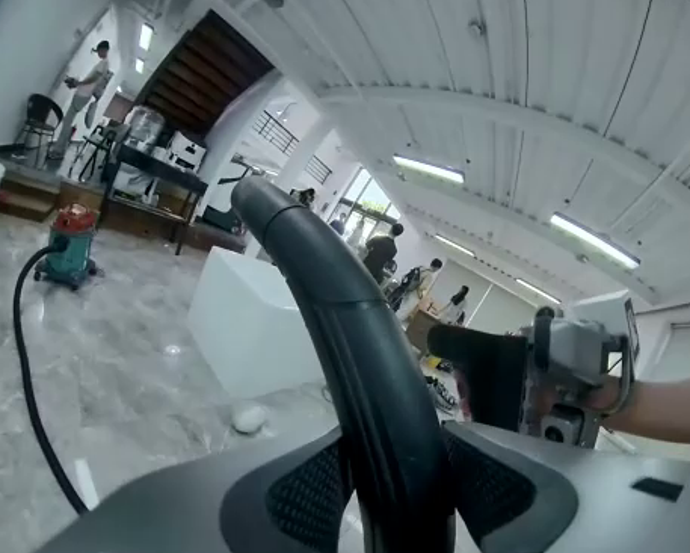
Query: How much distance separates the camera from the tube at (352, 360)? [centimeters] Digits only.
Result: 7.9
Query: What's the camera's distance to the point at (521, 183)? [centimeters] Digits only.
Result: 234.9
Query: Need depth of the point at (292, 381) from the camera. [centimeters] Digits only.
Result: 139.7
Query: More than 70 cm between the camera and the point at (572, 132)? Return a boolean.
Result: True
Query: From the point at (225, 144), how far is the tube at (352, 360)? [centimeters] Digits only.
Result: 399.8
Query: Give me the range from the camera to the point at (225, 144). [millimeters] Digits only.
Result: 3096
